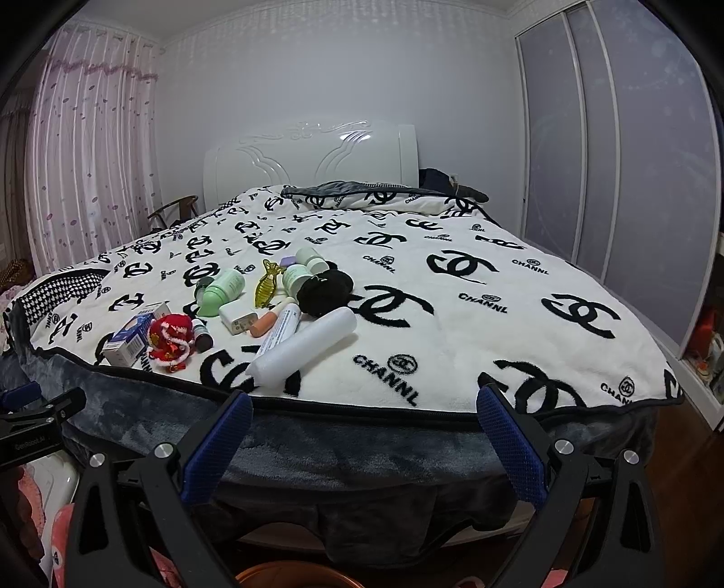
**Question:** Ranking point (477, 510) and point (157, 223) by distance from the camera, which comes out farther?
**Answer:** Point (157, 223).

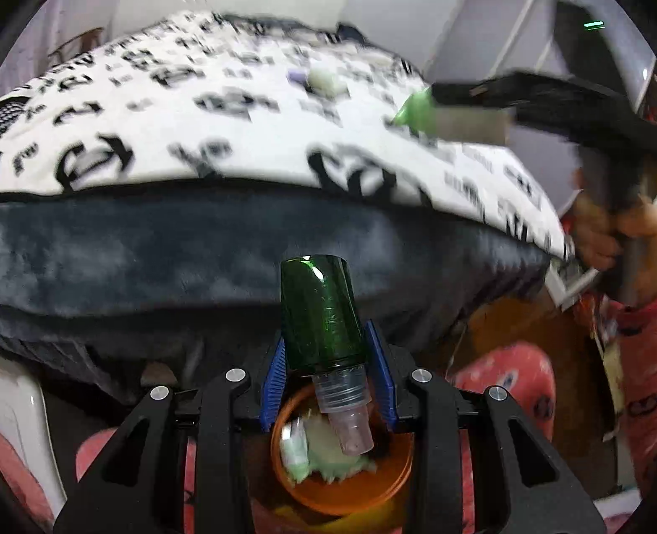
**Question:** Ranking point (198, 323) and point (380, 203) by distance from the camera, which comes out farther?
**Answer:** Point (380, 203).

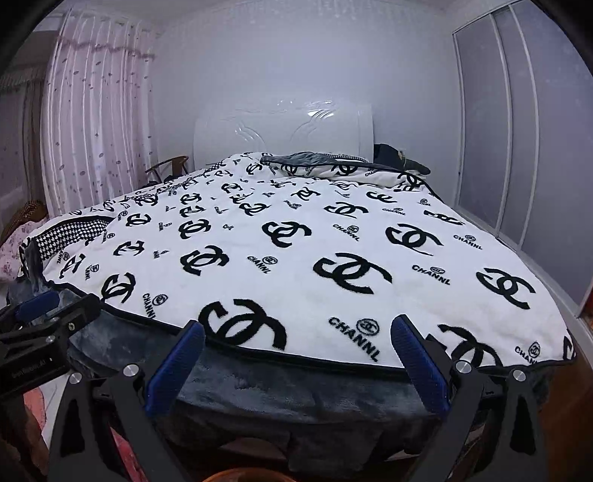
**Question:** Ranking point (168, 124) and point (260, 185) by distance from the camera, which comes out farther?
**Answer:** Point (168, 124).

